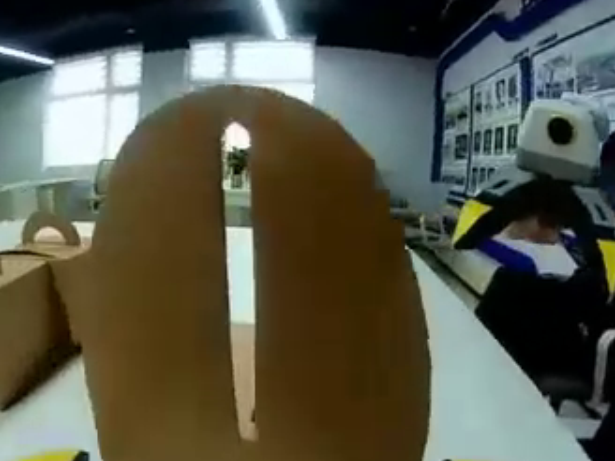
<question>The spot at pixel (60,81) to the spot at pixel (107,267), how far, in meters? No need to be exact. Leave out the unit.</question>
<answer>5.75</answer>
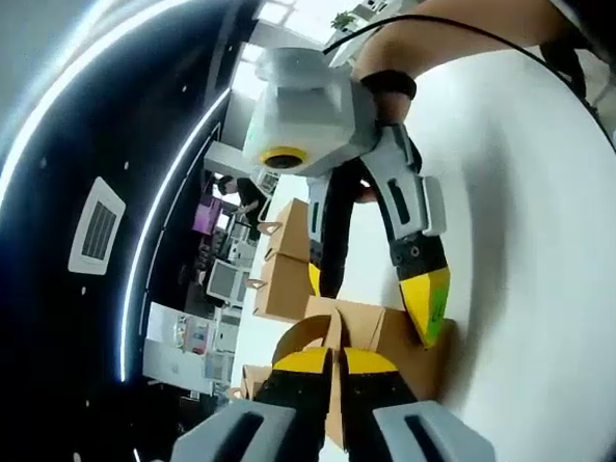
<question>The spot at pixel (497,305) to the box at (397,340), how far, in meters? No need to be exact. Leave out the unit.</question>
<answer>0.08</answer>
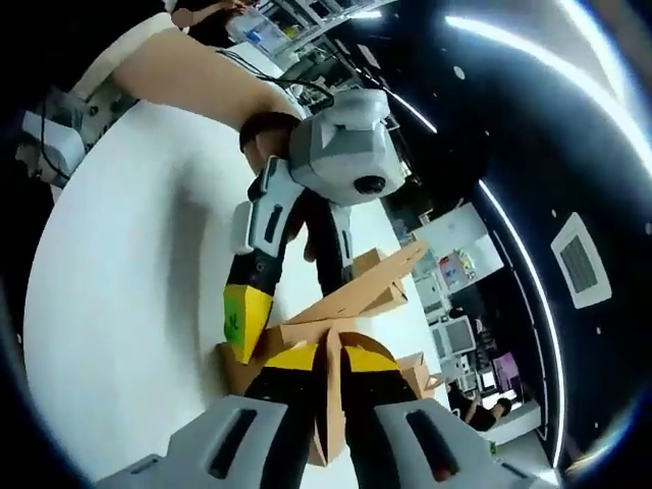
<question>The spot at pixel (391,208) to the spot at pixel (428,259), how far, in meters? No need to be exact. Leave out the unit.</question>
<answer>2.37</answer>
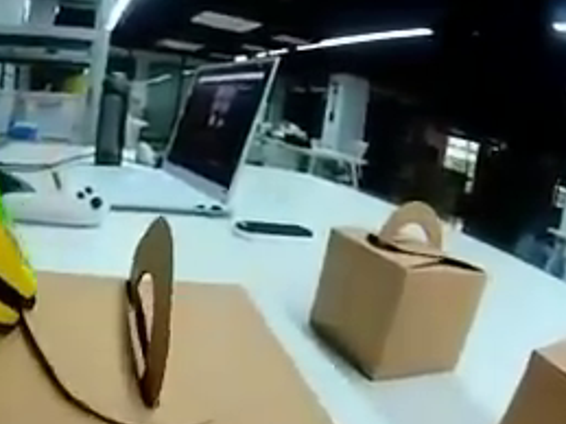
<question>The laptop at (223,127) to the spot at pixel (158,261), how far, in meters? No need to be exact. Leave out the unit.</question>
<answer>0.69</answer>
